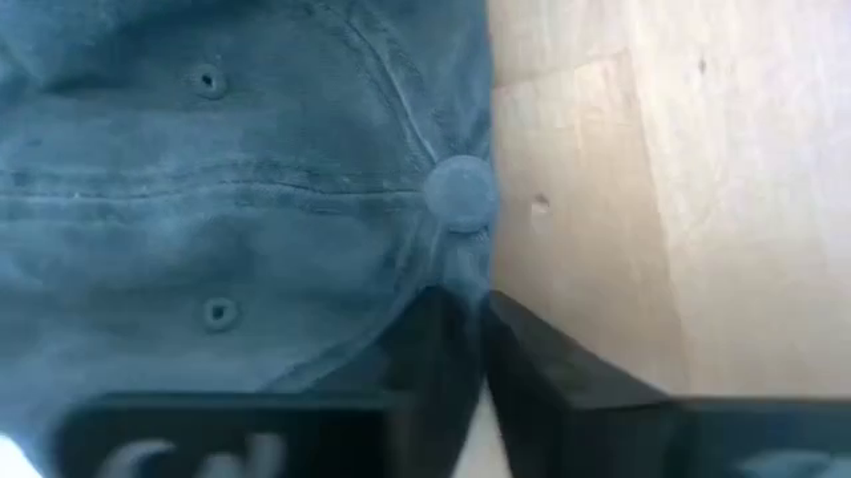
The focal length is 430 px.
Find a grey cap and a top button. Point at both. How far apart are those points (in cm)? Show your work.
Grey cap: pixel (232, 130), depth ≈ 10.0 cm
Top button: pixel (462, 197), depth ≈ 9.3 cm
Gap across the image ≈ 5.5 cm
Depth gap = 10.0 - 9.3 = 0.7 cm
Distance = √(gap across the image² + depth gap²) = √(5.5² + 0.7²) = 5.5 cm
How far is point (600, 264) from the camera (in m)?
0.090
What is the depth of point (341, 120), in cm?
9.8
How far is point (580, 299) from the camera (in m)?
0.092
